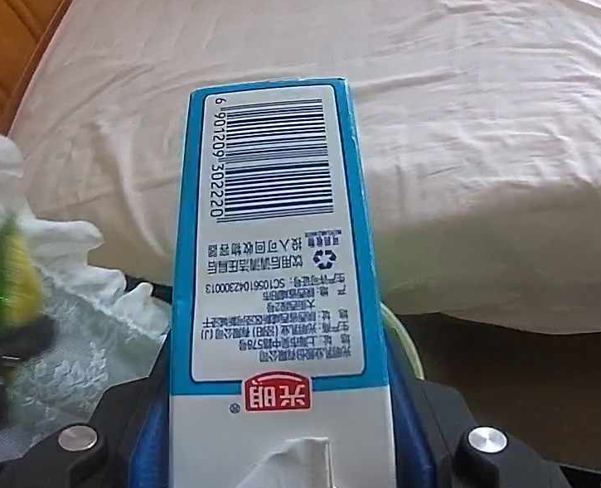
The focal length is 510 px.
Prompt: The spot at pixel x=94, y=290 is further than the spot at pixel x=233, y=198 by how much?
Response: 37.5cm

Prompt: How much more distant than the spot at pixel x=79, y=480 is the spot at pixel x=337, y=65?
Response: 61.4cm

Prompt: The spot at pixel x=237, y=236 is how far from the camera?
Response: 10.9cm

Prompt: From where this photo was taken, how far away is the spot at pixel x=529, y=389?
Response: 89.0cm

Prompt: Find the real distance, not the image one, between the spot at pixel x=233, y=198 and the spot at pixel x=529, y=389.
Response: 94.8cm

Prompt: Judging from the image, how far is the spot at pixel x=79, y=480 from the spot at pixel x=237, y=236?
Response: 6.0cm

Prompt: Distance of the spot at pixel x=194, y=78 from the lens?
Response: 75.0cm

